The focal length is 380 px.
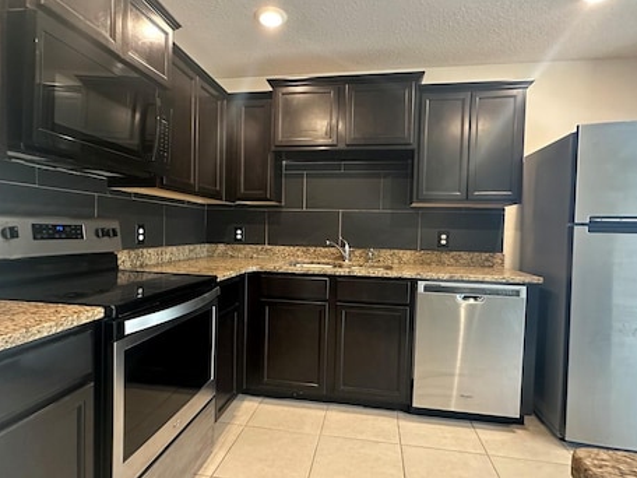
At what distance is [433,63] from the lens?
9.39ft

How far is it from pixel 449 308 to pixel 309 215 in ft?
4.38

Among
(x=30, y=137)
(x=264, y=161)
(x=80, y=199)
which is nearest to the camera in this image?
(x=30, y=137)

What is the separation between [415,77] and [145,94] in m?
1.78

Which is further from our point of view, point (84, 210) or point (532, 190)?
point (532, 190)

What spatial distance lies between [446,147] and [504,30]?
763 mm

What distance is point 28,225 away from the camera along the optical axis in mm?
1507

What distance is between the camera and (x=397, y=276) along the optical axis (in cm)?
244

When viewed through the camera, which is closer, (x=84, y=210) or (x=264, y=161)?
(x=84, y=210)

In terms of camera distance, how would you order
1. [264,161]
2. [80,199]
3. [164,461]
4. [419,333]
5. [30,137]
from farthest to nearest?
[264,161] → [419,333] → [80,199] → [164,461] → [30,137]

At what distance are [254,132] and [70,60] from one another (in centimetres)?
171

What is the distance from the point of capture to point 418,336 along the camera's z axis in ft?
7.98

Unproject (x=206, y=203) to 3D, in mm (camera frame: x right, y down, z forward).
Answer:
(-941, -295, 3150)

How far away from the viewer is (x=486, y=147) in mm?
2675

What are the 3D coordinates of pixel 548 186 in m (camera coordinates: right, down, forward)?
(1.41, -0.32, 2.37)

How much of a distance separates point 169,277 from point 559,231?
2.19m

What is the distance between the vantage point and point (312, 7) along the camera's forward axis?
7.04ft

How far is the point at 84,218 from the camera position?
1.86m

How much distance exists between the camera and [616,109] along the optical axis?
9.19 ft

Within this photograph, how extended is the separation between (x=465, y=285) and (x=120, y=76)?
2132mm

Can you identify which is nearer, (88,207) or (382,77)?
(88,207)

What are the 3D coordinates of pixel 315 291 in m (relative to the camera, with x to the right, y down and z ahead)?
(-0.03, 0.35, 2.55)

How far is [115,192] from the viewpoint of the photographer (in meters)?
2.15
